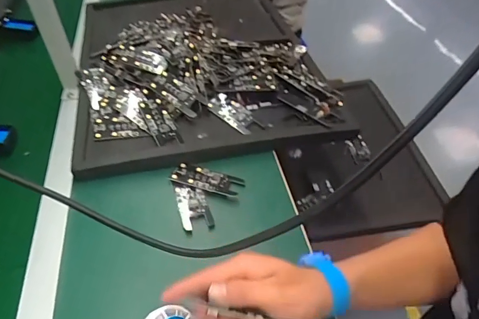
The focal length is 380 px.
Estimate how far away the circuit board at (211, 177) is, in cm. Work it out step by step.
Opposite edges: (175, 167), (243, 186)
True span ~ 9.9 cm
Span in the image = sqrt((243 - 175)**2 + (186 - 167)**2) = 71 px
Depth = focal length * true span / span in the image = 380 * 9.9 / 71 = 53.0 cm
